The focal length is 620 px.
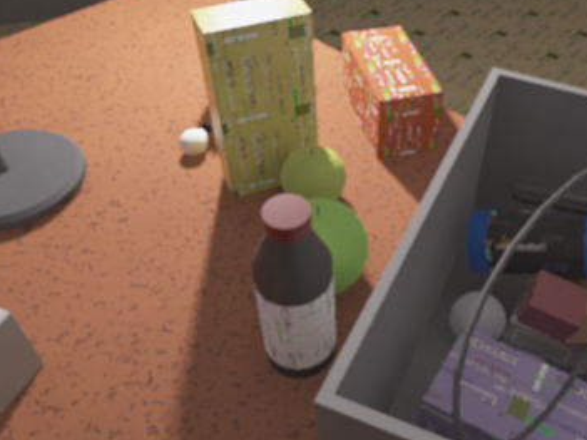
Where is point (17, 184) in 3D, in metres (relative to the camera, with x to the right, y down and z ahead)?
(-0.254, -0.032, 0.625)

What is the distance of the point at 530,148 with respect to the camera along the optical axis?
474 mm

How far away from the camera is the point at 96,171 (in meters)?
0.660

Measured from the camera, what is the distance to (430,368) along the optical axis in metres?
0.465

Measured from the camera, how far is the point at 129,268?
56.5 cm

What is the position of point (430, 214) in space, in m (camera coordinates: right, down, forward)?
(0.082, -0.003, 0.361)

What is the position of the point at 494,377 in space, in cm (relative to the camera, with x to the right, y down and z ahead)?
(12.4, 9.8, 37.0)

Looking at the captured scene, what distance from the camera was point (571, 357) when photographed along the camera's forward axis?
429 mm

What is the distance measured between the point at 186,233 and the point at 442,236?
0.258 m

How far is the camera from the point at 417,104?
23.86 inches

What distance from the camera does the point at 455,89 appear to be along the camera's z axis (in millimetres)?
2350

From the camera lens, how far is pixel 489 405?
35.7cm

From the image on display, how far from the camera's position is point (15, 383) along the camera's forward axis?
0.480m
